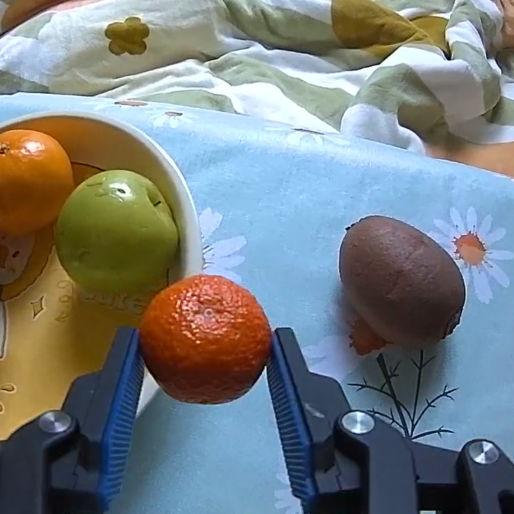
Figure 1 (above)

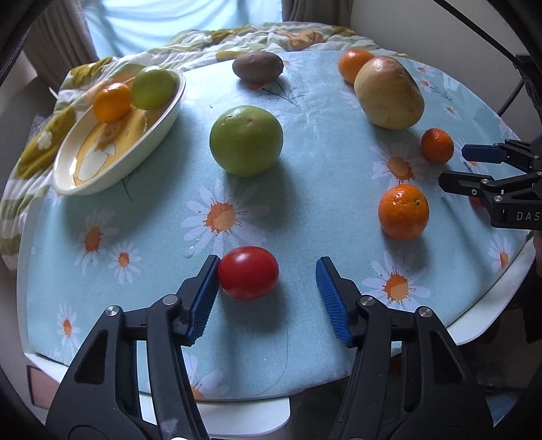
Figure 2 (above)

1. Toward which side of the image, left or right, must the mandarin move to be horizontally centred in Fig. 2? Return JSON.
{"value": "left"}
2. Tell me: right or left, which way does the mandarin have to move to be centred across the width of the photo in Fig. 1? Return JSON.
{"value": "right"}
